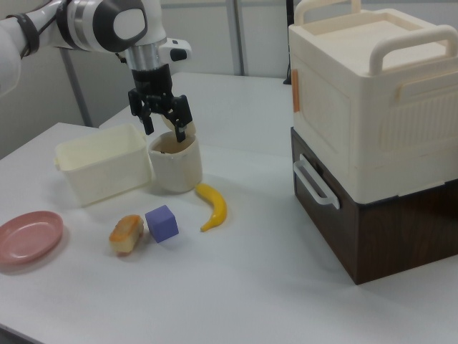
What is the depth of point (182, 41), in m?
0.873
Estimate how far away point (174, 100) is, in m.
0.873
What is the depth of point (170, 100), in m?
0.889
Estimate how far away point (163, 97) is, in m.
0.886
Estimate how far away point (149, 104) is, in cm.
91.2
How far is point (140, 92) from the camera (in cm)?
87.7
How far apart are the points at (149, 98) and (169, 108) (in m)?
0.048
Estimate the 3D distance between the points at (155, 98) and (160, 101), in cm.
1.4
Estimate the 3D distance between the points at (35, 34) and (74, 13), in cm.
7.5
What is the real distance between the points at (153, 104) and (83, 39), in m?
0.213
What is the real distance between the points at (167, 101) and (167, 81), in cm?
4.0
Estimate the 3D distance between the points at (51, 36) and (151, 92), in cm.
20.4
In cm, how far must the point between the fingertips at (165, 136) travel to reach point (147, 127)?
4.7
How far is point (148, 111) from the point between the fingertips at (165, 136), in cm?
6.6
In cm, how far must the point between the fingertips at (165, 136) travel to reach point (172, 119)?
7.0
